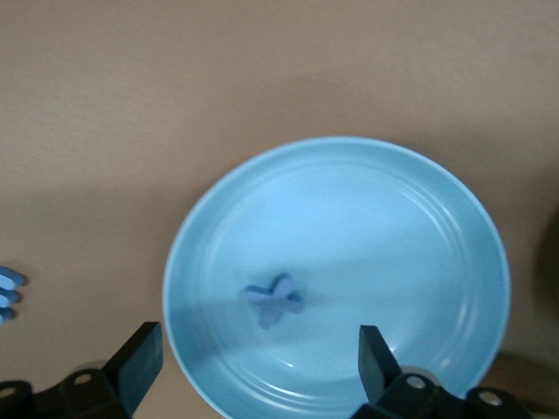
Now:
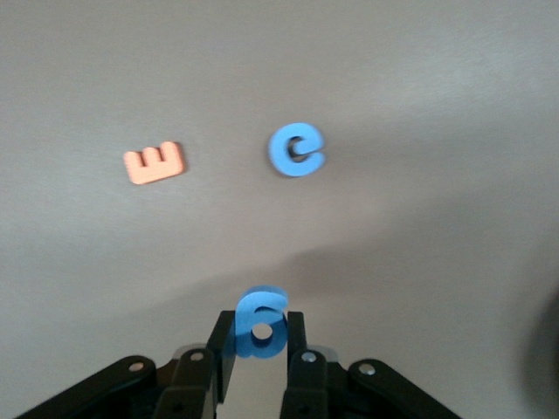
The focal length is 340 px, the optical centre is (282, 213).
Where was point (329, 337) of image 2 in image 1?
out of view
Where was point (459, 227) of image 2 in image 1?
[77, 111]
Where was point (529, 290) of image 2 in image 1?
[163, 195]
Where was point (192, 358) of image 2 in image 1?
on the gripper
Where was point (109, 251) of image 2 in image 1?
out of view
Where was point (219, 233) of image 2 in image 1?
out of view
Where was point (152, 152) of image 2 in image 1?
out of view
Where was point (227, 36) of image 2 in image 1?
out of view
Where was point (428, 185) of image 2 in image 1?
[36, 55]
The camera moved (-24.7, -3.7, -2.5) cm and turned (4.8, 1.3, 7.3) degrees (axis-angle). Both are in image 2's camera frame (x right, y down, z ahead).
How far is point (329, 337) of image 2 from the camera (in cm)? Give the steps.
Match in image 1: out of view, so can't triangulate
Depth ≈ 23.1 cm
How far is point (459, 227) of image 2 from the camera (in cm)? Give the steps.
Match in image 1: (77, 111)
Lens distortion: small
Without the rotation = (77, 111) rotated by (-4.8, -1.3, -7.3) degrees = (61, 167)
Parallax in x = 61 - 459 = -398 px
Pixels from centre = 61 - 282 = -221 px
Depth = (focal length × move right - pixels from centre × move ahead) / parallax = (340 × (-24.7) - (-221) × (-2.5)) / (-398) = (-8398 - 552.5) / (-398) = -8950.5 / (-398) = 22.5 cm
